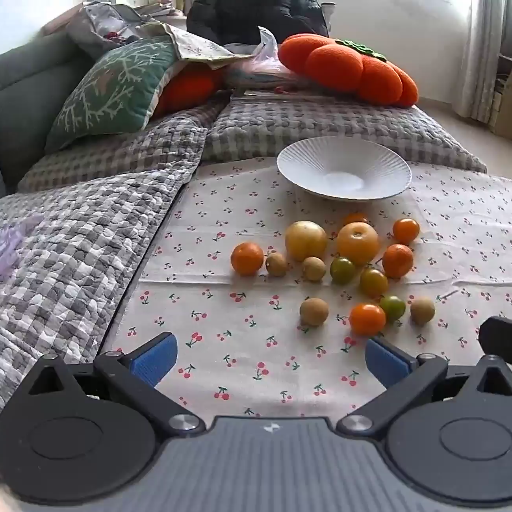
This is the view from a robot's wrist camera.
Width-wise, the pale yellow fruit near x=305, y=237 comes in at 1.9 in.
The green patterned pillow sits 18.2 in from the camera.
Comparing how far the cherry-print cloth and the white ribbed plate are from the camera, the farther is the white ribbed plate.
